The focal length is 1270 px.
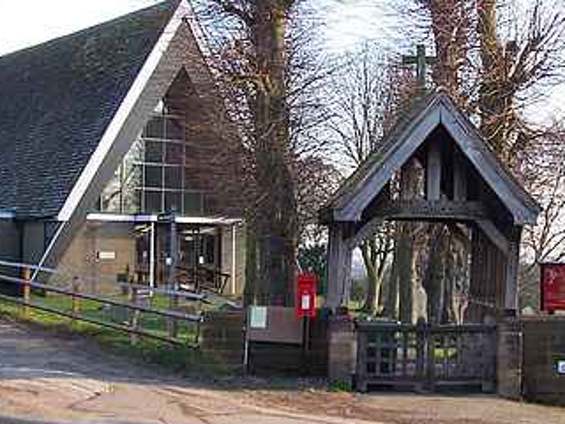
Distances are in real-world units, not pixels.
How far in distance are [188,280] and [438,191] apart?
21722 millimetres

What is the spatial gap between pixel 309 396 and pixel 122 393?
113 inches

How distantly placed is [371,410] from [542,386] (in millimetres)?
3726

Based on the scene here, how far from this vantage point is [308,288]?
20337 millimetres

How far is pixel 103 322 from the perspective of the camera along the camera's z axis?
85.1ft

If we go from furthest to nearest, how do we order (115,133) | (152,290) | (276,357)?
(115,133), (152,290), (276,357)

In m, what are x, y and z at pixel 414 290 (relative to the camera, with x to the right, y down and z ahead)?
(3.92, 2.35, 37.74)

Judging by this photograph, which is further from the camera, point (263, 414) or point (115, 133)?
point (115, 133)

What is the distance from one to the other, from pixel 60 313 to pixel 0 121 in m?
20.0

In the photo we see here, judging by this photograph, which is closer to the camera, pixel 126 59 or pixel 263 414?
pixel 263 414

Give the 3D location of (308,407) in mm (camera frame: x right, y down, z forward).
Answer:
(381, 2853, 18705)

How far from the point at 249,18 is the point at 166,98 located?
12.9 metres

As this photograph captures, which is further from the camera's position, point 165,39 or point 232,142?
point 165,39

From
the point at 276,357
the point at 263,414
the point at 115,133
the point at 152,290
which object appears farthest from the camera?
the point at 115,133

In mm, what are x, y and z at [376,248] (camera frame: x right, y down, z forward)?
(3363, 1291, 45075)

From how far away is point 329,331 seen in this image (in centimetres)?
2074

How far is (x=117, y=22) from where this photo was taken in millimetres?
43595

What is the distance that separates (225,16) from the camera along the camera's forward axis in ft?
90.4

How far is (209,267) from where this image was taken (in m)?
41.4

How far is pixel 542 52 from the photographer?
28455 millimetres

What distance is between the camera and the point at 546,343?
2103 centimetres

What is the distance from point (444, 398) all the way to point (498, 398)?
1.00 m

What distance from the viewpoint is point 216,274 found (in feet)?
136
